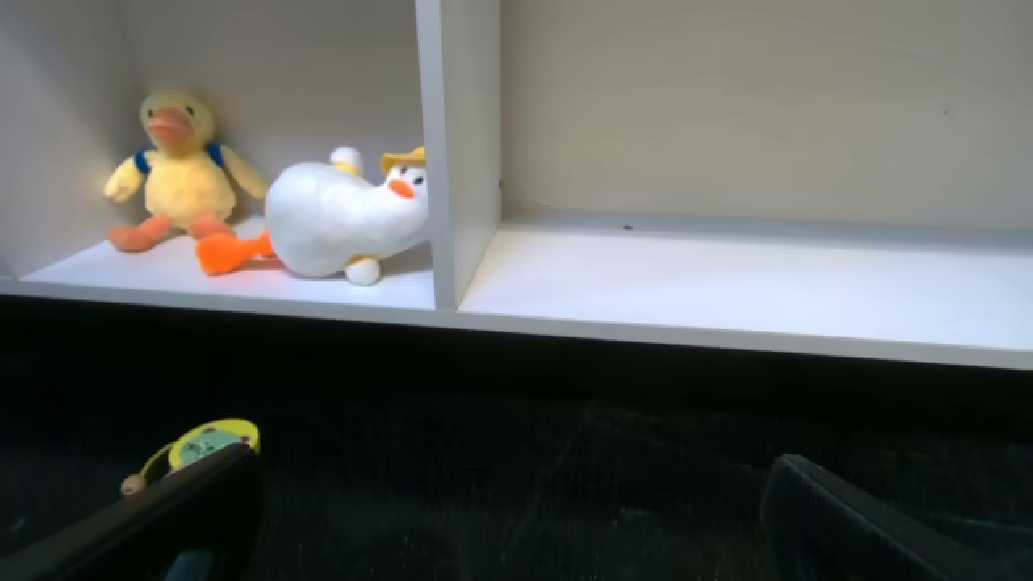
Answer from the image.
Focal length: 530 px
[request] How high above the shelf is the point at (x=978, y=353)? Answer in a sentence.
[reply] It's 0.000 metres up.
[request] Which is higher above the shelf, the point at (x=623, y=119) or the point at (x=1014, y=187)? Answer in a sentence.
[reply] It's the point at (x=623, y=119).
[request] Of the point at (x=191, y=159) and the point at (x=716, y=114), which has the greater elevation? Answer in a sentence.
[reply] It's the point at (x=716, y=114).
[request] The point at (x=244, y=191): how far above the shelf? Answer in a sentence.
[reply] It's 0.022 metres up.
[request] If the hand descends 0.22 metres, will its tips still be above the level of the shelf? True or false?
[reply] False
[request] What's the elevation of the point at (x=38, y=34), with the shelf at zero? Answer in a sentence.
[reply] It's 0.148 metres up.
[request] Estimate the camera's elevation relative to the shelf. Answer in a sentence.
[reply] It's 0.164 metres up.
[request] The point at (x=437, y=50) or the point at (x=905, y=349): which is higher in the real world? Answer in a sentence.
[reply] The point at (x=437, y=50) is higher.
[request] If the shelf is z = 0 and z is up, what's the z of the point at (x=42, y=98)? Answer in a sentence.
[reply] It's 0.108 metres up.
